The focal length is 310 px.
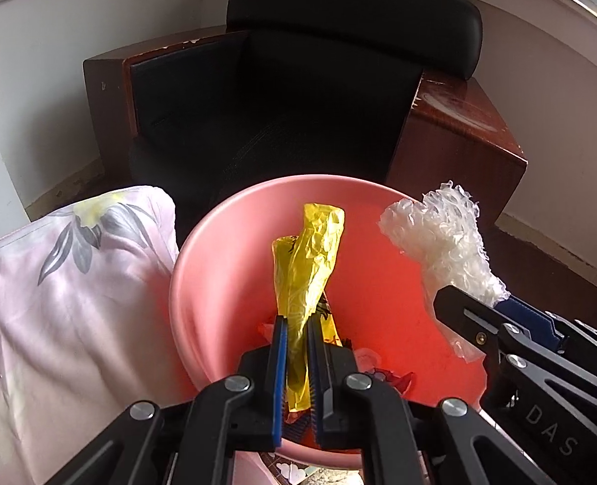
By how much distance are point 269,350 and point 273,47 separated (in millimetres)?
932

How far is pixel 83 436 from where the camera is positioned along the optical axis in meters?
0.124

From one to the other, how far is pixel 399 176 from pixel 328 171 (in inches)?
7.18

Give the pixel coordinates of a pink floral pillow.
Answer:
(26, 323)

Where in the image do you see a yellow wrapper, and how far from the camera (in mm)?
[310,253], 137 mm

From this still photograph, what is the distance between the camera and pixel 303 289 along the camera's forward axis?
0.126 meters

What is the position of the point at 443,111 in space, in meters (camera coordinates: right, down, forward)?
(0.206, -0.187, 0.375)

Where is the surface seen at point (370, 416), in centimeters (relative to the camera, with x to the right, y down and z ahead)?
(1.8, 4.3, 6.5)

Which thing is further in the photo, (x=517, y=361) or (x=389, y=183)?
(x=389, y=183)

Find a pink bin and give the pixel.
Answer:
(221, 258)

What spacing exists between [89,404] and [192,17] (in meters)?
1.515

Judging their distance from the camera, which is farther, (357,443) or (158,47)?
(158,47)

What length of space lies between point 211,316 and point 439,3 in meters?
0.940

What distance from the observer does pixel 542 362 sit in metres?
0.071

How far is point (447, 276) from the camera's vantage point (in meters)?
0.139

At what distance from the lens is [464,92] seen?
0.537m

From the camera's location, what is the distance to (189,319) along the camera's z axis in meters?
0.166

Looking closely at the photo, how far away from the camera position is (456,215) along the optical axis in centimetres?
14.7

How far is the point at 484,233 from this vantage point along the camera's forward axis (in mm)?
405

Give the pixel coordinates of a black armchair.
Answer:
(300, 108)

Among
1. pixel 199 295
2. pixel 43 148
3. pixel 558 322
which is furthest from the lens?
pixel 43 148
